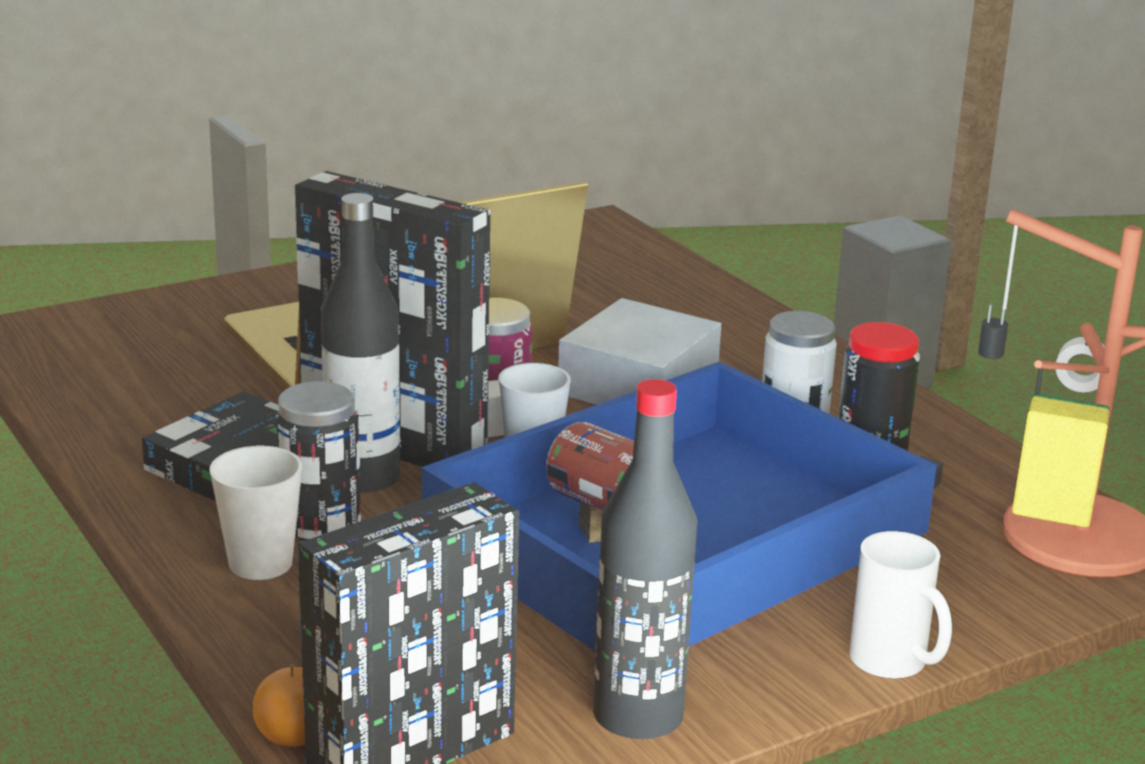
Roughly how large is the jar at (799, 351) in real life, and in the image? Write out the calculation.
Real span ≈ 9.5 cm
Edges: (795, 397), (804, 311)
Span in the image = √((804 − 795)² + (397 − 311)²) = 86 px
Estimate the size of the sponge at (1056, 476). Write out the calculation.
Real span ≈ 10.8 cm
Edges: (1049, 520), (1071, 399)
Span in the image = √((1071 − 1049)² + (520 − 399)²) = 123 px
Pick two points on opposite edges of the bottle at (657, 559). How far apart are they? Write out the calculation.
Real span ≈ 7.5 cm
Edges: (599, 556), (694, 561)
Span in the image = √((694 − 599)² + (561 − 556)²) = 95 px
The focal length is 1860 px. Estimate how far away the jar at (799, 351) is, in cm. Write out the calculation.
Depth = focal length × real span ÷ span in the image = 1860 × 9.5 ÷ 86 = 205.5 cm
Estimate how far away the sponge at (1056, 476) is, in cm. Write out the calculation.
Depth = focal length × real span ÷ span in the image = 1860 × 10.8 ÷ 123 = 163.3 cm
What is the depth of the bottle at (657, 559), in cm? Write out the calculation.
Depth = focal length × real span ÷ span in the image = 1860 × 7.5 ÷ 95 = 146.8 cm
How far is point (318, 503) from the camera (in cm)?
176.4
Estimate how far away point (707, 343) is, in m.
2.102
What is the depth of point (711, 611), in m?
1.649
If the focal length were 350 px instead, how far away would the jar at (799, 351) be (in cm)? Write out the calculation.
Depth = focal length × real span ÷ span in the image = 350 × 9.5 ÷ 86 = 38.7 cm
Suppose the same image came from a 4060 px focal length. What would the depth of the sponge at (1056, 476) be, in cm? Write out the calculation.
Depth = focal length × real span ÷ span in the image = 4060 × 10.8 ÷ 123 = 356.5 cm
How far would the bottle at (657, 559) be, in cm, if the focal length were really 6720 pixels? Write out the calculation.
Depth = focal length × real span ÷ span in the image = 6720 × 7.5 ÷ 95 = 530.5 cm
